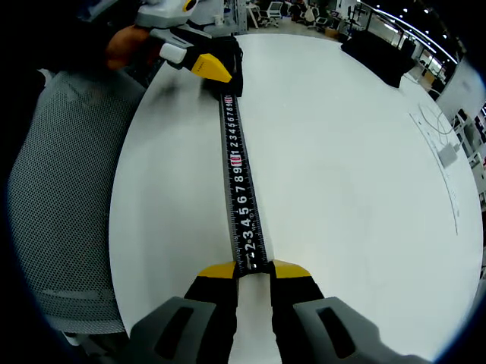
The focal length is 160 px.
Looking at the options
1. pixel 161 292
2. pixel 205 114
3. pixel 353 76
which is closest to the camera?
pixel 161 292

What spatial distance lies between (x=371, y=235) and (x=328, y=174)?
0.265ft

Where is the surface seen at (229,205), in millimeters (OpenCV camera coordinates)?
(-16, 16, 133)

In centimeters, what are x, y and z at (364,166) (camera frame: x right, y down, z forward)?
(13.4, -2.3, 15.3)

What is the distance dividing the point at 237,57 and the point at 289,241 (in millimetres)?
222

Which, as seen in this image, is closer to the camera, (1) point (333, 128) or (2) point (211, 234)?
(2) point (211, 234)

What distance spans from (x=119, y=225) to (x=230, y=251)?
0.137 metres

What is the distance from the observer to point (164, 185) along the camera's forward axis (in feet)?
0.512

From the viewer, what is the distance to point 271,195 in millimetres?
146

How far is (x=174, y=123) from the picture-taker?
19.3 centimetres

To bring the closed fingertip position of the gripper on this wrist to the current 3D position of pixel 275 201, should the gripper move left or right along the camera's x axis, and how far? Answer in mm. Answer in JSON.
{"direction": "right", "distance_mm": 20}

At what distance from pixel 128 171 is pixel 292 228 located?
0.207 metres

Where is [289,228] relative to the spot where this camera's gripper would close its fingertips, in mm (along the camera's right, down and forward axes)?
(31, -25, 8)

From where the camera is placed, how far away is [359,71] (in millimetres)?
256

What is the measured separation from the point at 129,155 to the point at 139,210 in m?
0.090

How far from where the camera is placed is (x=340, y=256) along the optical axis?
120 millimetres

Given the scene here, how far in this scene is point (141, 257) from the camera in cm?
12.6

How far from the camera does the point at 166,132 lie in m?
0.187

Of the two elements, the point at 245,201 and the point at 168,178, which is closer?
the point at 245,201

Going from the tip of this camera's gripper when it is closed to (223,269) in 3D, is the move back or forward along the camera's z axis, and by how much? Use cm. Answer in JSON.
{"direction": "back", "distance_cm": 3.6}

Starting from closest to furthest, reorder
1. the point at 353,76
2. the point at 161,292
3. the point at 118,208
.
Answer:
the point at 161,292
the point at 118,208
the point at 353,76

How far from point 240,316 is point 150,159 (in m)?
0.196

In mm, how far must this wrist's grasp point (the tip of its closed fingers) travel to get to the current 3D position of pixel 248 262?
16

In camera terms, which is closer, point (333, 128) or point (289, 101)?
point (333, 128)

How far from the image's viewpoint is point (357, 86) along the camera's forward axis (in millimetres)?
221

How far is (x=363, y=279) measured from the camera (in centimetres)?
10.7

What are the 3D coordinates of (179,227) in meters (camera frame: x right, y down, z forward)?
(-0.065, 0.038, 0.138)
